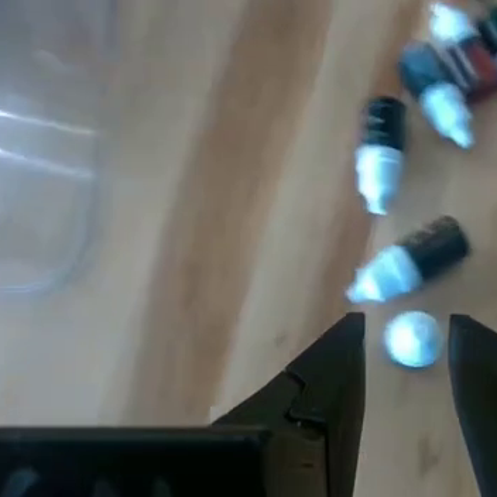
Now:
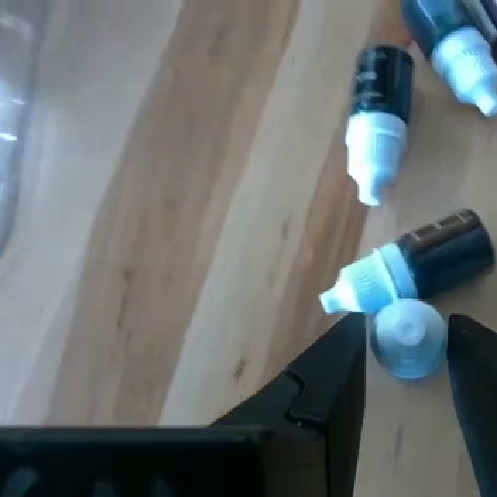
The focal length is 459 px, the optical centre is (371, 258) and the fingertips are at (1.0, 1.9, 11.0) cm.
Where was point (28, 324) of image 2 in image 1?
[113, 308]
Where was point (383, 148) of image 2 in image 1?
[387, 172]
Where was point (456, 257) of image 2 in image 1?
[443, 253]
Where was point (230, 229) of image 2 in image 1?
[270, 232]
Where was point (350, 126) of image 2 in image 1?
[361, 156]
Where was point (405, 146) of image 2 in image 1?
[402, 169]
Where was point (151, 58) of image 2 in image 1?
[196, 101]
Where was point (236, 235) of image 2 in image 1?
[275, 236]
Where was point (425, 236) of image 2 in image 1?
[421, 239]
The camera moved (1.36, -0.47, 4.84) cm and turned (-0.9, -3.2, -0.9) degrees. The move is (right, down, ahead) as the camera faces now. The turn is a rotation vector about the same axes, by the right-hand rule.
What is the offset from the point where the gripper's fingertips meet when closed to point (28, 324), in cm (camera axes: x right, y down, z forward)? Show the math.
Match in image 1: (113, 308)
Lens distortion: small
Corrected for the turn = (113, 308) rotated by (0.9, 3.2, 0.9) degrees = (145, 296)
Parallax in x = 145 - 28 = 117 px
Pixels from centre = 145 - 371 = -226 px
Depth = (focal length * move right - pixels from centre * move ahead) / parallax = (459 * 1.36 - (-226) * 4.84) / 117 = (624.24 - (-1093.84)) / 117 = 1718.08 / 117 = 14.7 cm
Right of the camera ~ -11.2 cm
Down from the camera ~ 2.1 cm
Offset = (right, down, depth) - fingertips = (-11.2, 2.1, 14.7) - (1.0, 1.9, 11.0) = (-12.2, 0.2, 3.7) cm
Is that point where the fingertips would close? no
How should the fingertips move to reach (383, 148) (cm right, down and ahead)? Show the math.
Match in image 1: (387, 172)
Lens distortion: small
Corrected for the turn = (387, 172) rotated by (0.9, 3.2, 0.9) degrees = (414, 165)
Parallax in x = 414 - 383 = 31 px
Pixels from centre = 414 - 371 = 43 px
Depth = (focal length * move right - pixels from centre * move ahead) / parallax = (459 * 1.36 - 43 * 4.84) / 31 = (624.24 - 208.12) / 31 = 416.12 / 31 = 13.4 cm
Right of the camera = (x - centre x) * depth / focal length = (383 - 371) * 13.4 / 459 = 0.4 cm
Down from the camera = (y - centre y) * depth / focal length = (148 - 258) * 13.4 / 459 = -3.2 cm
Offset = (right, down, depth) - fingertips = (0.4, -3.2, 13.4) - (1.0, 1.9, 11.0) = (-0.6, -5.1, 2.4) cm
Is that point where the fingertips would close? no
